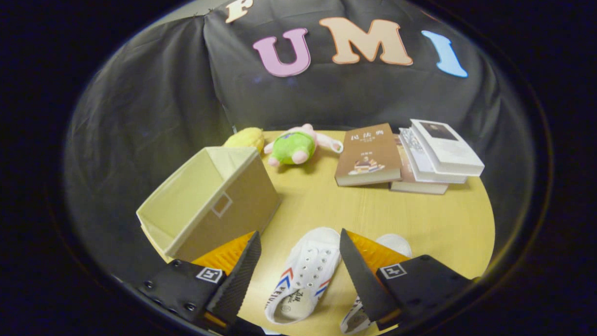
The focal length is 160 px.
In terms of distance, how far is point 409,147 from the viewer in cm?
37.5

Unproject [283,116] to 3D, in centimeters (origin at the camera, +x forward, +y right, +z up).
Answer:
(84.0, -8.3, 32.5)

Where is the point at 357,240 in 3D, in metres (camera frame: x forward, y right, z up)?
(0.114, 0.049, -0.069)

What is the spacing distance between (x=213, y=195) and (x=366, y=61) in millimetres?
760

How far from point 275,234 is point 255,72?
87.5 cm

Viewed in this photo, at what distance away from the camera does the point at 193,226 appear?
176 millimetres

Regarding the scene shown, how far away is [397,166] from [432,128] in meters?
0.27

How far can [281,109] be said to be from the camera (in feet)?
2.68

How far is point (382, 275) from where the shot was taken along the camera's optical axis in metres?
0.06

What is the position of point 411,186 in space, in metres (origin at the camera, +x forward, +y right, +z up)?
(0.321, 0.277, -0.051)

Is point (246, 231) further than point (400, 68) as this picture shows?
No

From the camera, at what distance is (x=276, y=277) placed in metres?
0.24

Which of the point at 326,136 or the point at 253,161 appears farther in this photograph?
the point at 326,136

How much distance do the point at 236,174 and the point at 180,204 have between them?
227 millimetres

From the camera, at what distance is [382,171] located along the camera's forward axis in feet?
1.08

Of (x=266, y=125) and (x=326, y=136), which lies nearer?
(x=326, y=136)

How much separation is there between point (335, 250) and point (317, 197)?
0.597 ft

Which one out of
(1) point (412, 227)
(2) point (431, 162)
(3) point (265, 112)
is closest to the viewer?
(1) point (412, 227)

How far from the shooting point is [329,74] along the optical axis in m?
0.60

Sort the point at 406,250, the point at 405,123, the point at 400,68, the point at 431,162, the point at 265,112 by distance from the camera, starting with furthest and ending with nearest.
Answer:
1. the point at 265,112
2. the point at 405,123
3. the point at 400,68
4. the point at 431,162
5. the point at 406,250

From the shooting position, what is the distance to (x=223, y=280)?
60 mm

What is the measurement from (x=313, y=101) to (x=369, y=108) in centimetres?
27.1

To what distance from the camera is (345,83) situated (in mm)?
605
